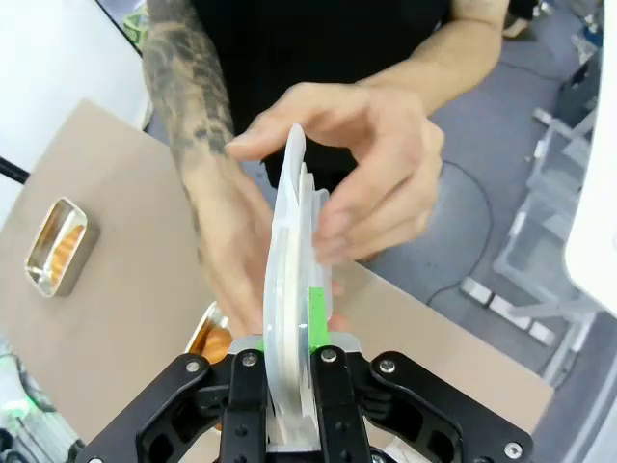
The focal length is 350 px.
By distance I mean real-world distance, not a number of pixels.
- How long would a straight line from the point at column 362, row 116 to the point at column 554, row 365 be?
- 62.4 inches
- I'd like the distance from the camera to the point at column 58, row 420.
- 25.6 inches
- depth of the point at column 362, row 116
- 7.6 inches
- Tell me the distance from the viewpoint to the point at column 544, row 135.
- 56.4 inches
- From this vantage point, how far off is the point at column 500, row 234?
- 53.8 inches
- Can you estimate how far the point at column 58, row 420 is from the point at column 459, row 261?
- 59.5 inches
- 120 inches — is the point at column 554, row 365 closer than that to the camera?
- Yes
